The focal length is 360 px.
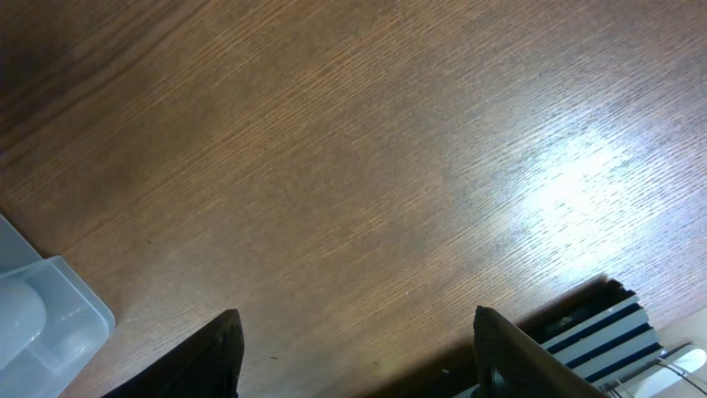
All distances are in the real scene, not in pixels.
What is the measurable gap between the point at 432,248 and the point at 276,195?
0.119 meters

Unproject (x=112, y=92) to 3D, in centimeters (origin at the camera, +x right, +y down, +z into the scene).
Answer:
(-15.8, -7.0, 23.6)

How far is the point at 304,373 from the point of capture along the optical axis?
28.7cm

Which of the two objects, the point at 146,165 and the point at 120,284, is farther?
the point at 120,284

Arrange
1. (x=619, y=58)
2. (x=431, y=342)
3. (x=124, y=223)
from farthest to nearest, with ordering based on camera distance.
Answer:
(x=431, y=342)
(x=124, y=223)
(x=619, y=58)

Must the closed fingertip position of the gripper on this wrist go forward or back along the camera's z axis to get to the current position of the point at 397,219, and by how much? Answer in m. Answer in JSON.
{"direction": "forward", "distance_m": 0.162}

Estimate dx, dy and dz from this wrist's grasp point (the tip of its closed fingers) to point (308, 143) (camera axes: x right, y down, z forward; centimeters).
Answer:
(-2.8, -7.2, 14.9)

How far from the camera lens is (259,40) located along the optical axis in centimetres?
22.9

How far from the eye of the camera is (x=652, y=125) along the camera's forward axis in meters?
0.241

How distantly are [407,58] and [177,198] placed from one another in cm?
18.5

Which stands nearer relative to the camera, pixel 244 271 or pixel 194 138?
pixel 194 138

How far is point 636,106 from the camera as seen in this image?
238 mm

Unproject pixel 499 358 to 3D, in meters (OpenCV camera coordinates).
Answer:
(0.032, 0.035, 0.077)

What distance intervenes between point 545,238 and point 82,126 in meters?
0.334

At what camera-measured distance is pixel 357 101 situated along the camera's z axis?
237 millimetres

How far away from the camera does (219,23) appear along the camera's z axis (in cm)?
22.6

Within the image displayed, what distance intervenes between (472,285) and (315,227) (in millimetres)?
126

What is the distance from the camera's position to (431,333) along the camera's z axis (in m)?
0.279

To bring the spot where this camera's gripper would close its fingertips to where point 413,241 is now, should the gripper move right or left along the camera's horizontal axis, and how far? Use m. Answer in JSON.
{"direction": "right", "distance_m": 0.046}

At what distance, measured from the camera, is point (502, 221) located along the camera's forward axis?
0.257m

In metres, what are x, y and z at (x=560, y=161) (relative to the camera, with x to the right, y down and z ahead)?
(0.146, -0.025, 0.247)

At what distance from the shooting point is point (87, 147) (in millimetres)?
245

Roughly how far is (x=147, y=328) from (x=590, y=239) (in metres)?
0.343

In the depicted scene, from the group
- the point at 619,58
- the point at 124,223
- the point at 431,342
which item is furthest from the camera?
the point at 431,342

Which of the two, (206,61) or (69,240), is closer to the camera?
(206,61)

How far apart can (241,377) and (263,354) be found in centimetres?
2.9

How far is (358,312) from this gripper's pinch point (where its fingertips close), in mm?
187
